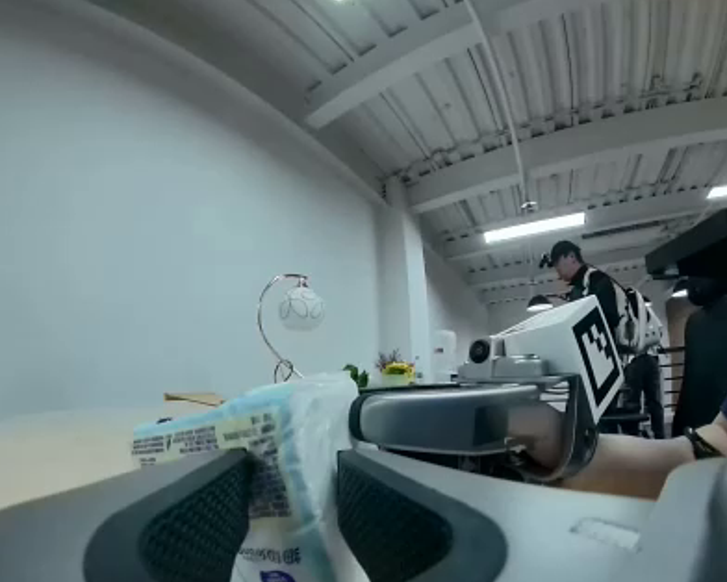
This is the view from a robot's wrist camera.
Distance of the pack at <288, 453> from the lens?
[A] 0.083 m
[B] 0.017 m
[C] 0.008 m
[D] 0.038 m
A
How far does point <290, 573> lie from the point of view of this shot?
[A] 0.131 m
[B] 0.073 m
B
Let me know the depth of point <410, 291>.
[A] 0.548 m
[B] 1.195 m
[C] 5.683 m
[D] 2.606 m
D
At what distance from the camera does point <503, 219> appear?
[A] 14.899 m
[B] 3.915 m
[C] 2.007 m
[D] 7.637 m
B
